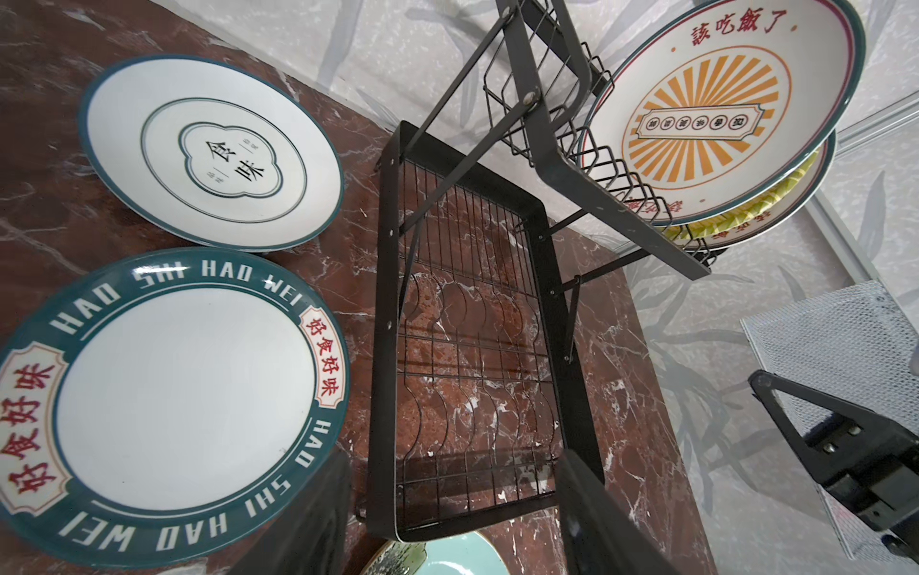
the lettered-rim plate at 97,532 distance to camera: 7.1 inches
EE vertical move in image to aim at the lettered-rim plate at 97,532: down
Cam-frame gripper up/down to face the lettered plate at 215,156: up
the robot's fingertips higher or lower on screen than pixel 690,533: higher
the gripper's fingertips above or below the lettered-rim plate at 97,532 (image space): above
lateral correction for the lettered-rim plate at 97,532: left by 8.0 inches
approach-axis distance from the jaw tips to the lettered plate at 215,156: 10.4 inches
